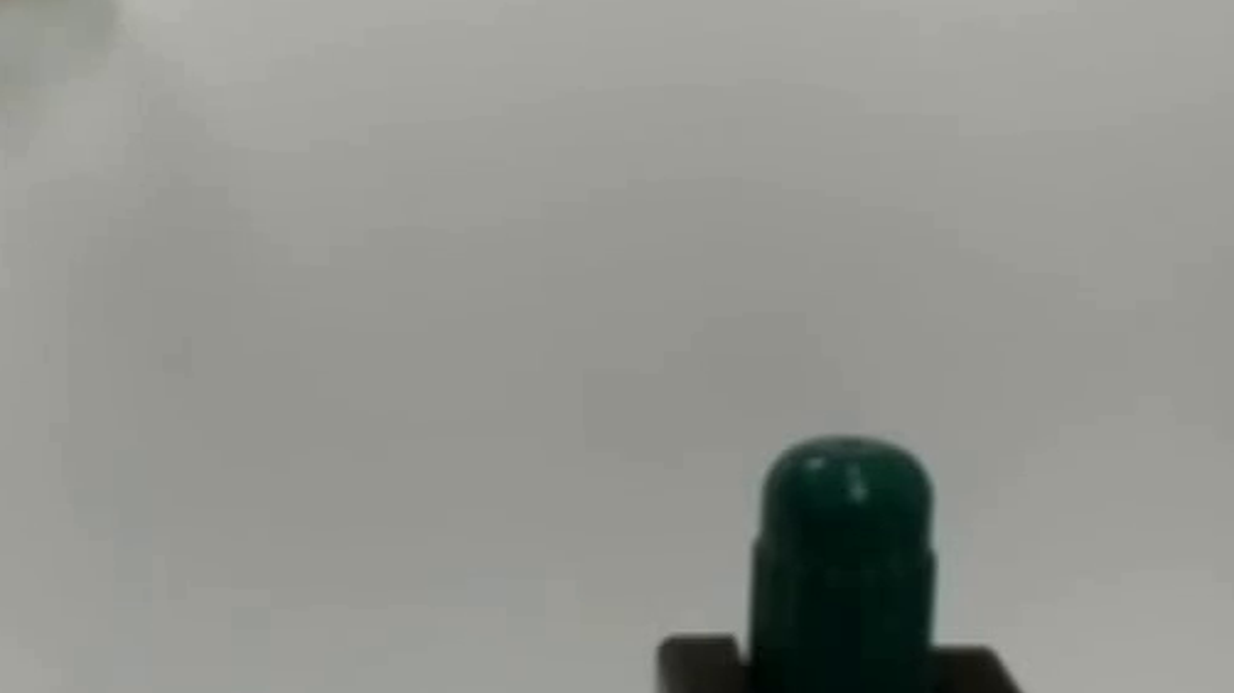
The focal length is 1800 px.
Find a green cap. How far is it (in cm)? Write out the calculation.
Position in the image: (839, 581)
Opposite edges: (750, 661), (929, 667)
Span in pixels = √((929 − 750)² + (667 − 661)²) = 179 px
True span ≈ 1.6 cm
Distance = focal length × true span / span in pixels = 1800 × 1.6 / 179 = 16.1 cm
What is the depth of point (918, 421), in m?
0.413
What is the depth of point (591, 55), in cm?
43.1
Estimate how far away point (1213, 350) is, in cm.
47.2
